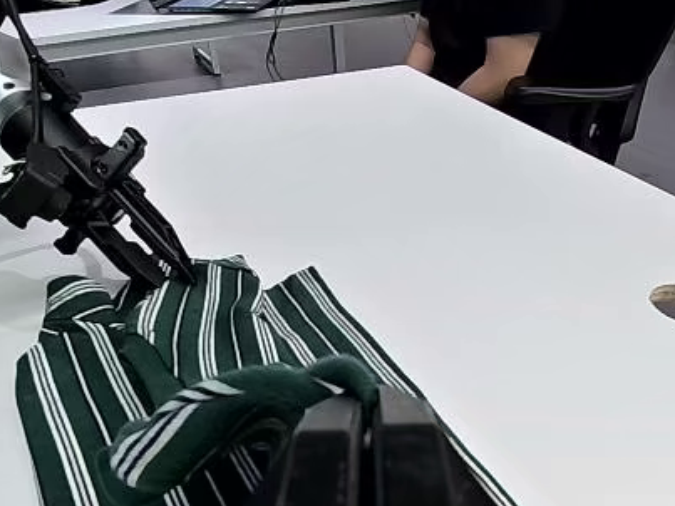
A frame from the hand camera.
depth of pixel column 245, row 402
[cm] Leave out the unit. 11.7
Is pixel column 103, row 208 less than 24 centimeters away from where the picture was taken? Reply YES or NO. NO
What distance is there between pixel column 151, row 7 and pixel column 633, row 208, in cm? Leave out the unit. 110.3
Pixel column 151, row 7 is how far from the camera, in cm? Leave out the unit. 120.6
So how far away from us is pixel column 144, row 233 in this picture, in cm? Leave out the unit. 36.7
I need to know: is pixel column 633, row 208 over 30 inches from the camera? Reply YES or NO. NO
